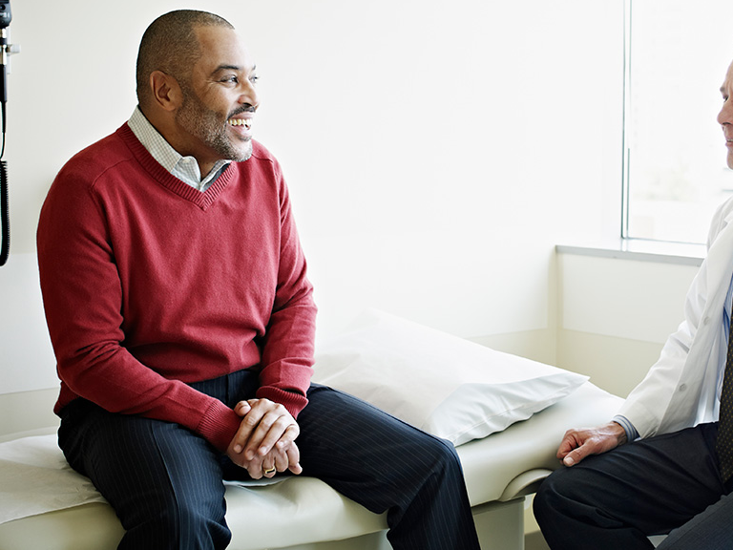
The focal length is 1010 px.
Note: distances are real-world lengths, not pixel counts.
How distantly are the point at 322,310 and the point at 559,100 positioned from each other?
3.55 ft

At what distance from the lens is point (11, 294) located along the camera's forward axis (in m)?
2.32

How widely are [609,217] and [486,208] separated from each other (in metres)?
0.51

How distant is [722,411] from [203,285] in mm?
994

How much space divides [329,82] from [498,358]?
90 cm

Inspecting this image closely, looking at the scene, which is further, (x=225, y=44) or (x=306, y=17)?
(x=306, y=17)

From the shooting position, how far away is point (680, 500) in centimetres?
181

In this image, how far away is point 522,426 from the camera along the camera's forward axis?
2.14 metres

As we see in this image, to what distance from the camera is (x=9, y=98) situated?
89.4 inches

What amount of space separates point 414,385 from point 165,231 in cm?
60

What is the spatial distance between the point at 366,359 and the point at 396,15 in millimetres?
1083

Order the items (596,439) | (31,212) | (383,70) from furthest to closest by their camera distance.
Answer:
1. (383,70)
2. (31,212)
3. (596,439)

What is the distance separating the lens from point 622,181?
3.31 meters

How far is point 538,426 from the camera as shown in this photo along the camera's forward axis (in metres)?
2.13

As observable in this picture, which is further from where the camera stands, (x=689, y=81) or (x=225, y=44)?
(x=689, y=81)

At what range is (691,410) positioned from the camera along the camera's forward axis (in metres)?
1.96

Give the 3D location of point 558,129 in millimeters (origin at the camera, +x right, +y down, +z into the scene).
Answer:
(617, -467, 3191)

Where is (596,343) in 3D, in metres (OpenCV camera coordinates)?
(0.72, 0.21, 3.10)

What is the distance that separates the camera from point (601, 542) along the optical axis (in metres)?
1.77

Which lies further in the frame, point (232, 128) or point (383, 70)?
point (383, 70)

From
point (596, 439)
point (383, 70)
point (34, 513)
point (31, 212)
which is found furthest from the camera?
point (383, 70)

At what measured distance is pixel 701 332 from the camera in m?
1.92

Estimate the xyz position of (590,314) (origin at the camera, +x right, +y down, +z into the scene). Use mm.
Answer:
(702, 124, 3113)
